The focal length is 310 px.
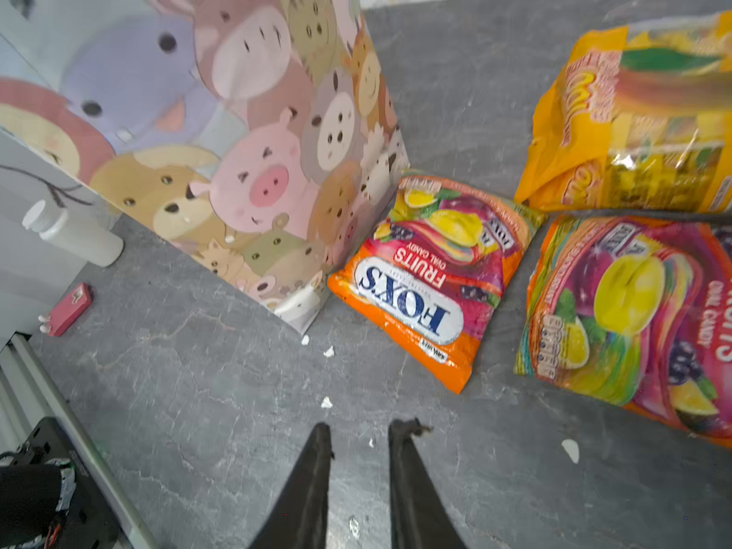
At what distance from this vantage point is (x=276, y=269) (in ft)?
0.750

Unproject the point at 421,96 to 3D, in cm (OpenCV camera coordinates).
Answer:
(7.0, -21.0, 38.6)

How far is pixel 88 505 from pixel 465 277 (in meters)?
0.408

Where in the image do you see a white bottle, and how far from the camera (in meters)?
[72,232], 0.422 meters

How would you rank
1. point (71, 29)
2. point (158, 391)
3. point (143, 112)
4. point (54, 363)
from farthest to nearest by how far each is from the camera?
point (54, 363) → point (158, 391) → point (143, 112) → point (71, 29)

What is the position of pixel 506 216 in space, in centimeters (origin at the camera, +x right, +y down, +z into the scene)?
(11.4, -4.5, 25.7)

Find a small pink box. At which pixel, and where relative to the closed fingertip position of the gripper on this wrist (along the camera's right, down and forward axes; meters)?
(70, 309), offset (-0.440, 0.002, 0.358)

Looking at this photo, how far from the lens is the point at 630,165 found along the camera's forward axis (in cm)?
19.7

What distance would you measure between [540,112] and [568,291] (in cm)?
18.5

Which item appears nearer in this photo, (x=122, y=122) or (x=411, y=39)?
(x=122, y=122)

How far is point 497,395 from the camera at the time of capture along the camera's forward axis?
0.234 meters

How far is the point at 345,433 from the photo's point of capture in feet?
0.850

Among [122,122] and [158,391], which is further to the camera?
[158,391]

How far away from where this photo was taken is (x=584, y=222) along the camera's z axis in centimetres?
23.6

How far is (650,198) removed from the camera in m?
0.210

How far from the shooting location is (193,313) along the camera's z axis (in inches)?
14.71

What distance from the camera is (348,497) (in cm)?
24.0

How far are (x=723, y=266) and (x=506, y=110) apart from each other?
8.91 inches

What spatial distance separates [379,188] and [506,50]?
24.4 cm
